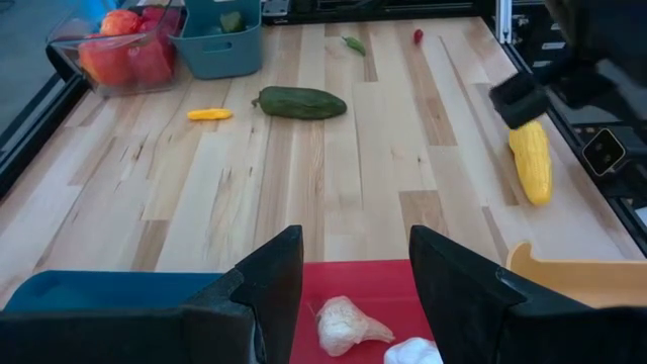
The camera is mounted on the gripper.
Operator: In the left-right direction, how far is the ribbed yellow toy squash located at (529,140) from the fingers (mm)?
Robot: 229 millimetres to the right
Operator: Quick check: fingertips to the ribbed yellow toy squash located at (529,140), along the approach axis, how far (mm)?
Robot: 286 millimetres
